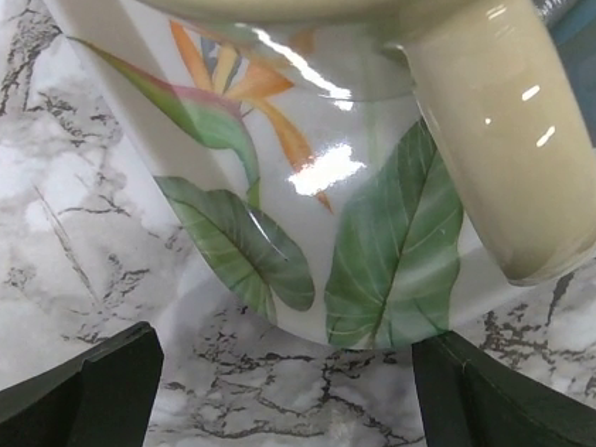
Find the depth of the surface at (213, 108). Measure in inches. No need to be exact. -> about 6 inches
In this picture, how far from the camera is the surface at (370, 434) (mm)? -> about 156 millimeters
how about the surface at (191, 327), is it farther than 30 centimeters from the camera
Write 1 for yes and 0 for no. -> 0
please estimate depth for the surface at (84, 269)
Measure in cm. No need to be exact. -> about 16 centimeters
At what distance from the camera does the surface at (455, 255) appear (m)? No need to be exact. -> about 0.14 meters
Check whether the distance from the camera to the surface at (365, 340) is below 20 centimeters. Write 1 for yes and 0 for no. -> 1
